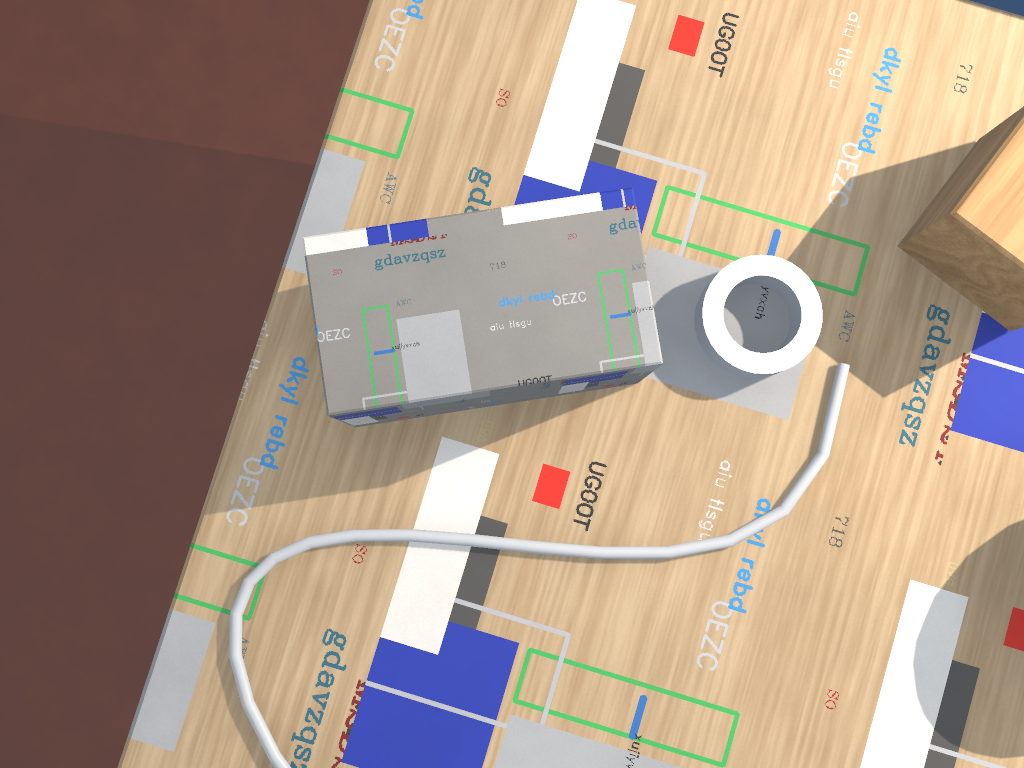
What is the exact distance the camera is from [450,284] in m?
0.399

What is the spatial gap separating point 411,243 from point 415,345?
3.7 centimetres

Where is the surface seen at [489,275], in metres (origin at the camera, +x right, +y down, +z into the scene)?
(-0.008, -0.039, 0.400)

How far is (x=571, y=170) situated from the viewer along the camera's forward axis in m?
0.483

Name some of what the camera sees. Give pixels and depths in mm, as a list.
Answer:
- box (482, 308): 399 mm

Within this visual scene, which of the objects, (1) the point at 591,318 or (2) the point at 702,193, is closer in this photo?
(1) the point at 591,318

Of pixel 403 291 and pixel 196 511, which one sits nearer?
pixel 403 291

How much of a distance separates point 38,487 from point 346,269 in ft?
3.718

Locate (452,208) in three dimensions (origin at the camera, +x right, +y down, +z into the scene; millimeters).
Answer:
(-25, -75, 481)

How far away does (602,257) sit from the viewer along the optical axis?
40.1cm

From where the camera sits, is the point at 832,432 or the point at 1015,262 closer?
the point at 1015,262

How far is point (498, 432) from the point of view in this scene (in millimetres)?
472

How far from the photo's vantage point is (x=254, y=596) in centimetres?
46.5

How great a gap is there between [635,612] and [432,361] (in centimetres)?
14.7

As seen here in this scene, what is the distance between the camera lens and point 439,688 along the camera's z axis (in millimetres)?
462

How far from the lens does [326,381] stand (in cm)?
39.6

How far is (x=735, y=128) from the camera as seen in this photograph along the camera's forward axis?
0.485 m

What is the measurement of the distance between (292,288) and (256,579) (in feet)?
0.402
